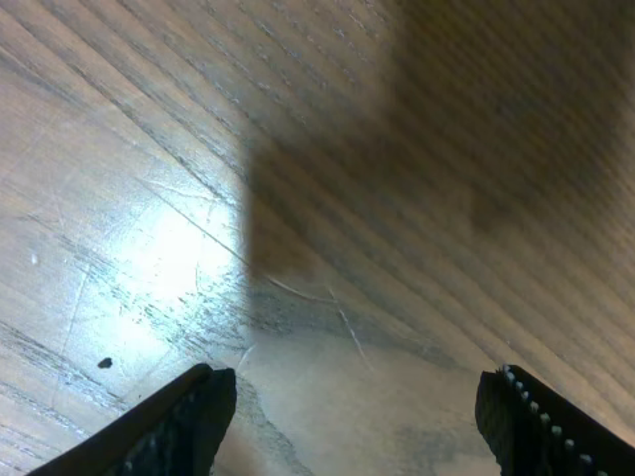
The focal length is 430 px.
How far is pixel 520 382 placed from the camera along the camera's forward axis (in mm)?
80

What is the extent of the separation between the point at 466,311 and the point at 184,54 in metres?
0.11

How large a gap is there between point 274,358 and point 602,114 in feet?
0.42

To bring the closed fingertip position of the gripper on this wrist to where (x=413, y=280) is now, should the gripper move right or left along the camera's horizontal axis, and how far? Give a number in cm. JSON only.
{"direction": "right", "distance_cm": 2.3}

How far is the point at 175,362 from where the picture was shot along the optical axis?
14.0cm

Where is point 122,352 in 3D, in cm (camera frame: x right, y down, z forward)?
(-6.0, 3.6, 13.9)

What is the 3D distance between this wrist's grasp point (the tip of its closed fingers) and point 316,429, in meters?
0.06

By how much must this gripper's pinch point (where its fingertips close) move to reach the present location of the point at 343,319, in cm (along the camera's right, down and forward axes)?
(0.1, -0.8, 4.3)

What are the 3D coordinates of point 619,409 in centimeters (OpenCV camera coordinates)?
(11.3, 6.4, 14.9)

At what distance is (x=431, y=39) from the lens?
0.381ft

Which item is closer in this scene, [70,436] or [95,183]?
[95,183]

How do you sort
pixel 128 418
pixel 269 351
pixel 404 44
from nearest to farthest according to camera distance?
pixel 128 418
pixel 404 44
pixel 269 351

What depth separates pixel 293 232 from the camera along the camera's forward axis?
0.13 m

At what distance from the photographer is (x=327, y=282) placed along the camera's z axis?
0.13 metres

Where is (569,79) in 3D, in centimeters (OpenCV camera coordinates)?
(7.4, -4.6, 11.9)

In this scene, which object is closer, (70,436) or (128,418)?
(128,418)

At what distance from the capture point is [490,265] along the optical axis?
134mm

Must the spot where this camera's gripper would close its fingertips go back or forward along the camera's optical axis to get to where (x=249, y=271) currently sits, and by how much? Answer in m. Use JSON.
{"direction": "forward", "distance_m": 0.038}

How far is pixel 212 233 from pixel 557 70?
112 mm

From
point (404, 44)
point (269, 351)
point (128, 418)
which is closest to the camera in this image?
point (128, 418)

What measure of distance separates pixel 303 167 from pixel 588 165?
8.8cm

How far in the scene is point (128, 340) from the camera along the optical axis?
13.8 cm

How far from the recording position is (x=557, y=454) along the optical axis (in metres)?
0.07

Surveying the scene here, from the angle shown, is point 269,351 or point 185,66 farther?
point 269,351

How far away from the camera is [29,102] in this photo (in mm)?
119

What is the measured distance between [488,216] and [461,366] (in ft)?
0.17
